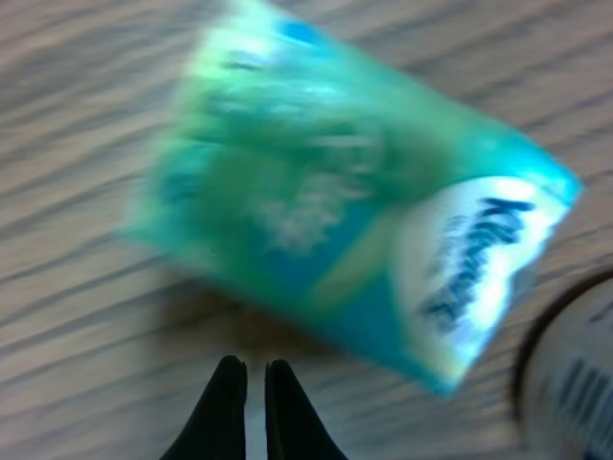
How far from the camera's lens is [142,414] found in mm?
107

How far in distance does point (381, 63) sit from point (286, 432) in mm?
81

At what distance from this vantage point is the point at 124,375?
0.11 meters

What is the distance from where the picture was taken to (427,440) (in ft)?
0.37

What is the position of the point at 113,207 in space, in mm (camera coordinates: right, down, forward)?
(-49, -6, 100)

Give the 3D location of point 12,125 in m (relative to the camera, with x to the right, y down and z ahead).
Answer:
(-0.073, -0.026, 0.096)

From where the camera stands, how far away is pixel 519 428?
4.45 inches

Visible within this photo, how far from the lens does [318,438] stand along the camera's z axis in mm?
61

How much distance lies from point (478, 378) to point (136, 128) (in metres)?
0.11

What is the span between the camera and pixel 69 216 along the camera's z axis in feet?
0.33

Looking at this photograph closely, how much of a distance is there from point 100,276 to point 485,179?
0.304 ft

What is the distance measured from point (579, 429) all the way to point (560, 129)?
0.07m

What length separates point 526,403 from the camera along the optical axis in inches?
4.30

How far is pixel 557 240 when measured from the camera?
10.7 cm

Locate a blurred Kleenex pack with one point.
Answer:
(335, 217)
